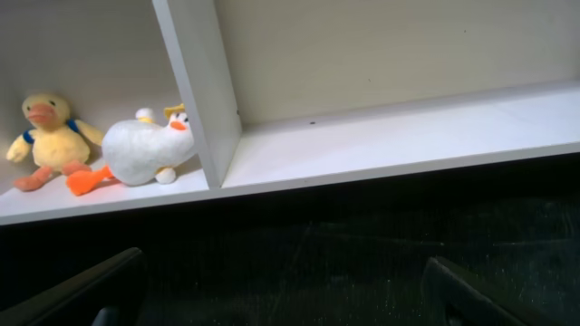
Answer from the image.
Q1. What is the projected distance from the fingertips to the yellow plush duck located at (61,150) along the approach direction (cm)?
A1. 28 cm forward.

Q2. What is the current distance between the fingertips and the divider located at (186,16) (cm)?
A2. Roughly 27 cm.

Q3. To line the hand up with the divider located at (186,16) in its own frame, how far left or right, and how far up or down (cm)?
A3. 10 cm left, then 7 cm up.

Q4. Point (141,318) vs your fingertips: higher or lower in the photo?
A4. Lower.

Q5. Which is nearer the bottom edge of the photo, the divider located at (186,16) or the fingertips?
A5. The fingertips.

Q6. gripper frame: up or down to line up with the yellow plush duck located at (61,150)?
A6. Down.

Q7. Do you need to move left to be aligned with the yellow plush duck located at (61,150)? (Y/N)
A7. Y.

